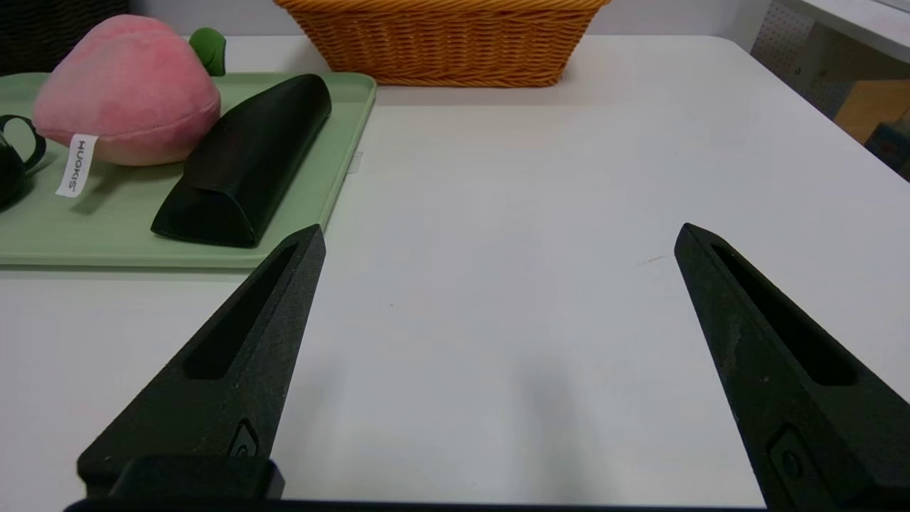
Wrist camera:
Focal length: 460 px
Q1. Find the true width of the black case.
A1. 0.067m

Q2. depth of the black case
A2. 0.278m

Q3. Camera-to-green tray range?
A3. 0.296m

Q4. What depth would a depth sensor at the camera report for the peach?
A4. 0.282m

